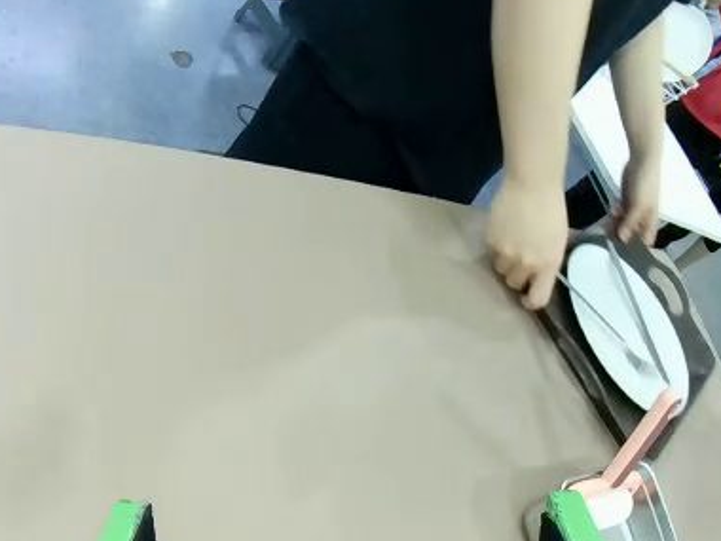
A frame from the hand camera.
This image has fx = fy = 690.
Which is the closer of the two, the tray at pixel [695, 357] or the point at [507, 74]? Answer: Going with the point at [507, 74].
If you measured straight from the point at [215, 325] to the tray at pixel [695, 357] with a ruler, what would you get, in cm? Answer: Estimated: 78.8 cm.
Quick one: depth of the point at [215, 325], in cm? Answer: The camera is 51.0 cm from the point at [215, 325].
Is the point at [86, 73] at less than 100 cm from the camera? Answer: No
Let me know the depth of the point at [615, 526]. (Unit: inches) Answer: The point at [615, 526] sits about 26.0 in away.
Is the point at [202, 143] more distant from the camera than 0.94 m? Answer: Yes
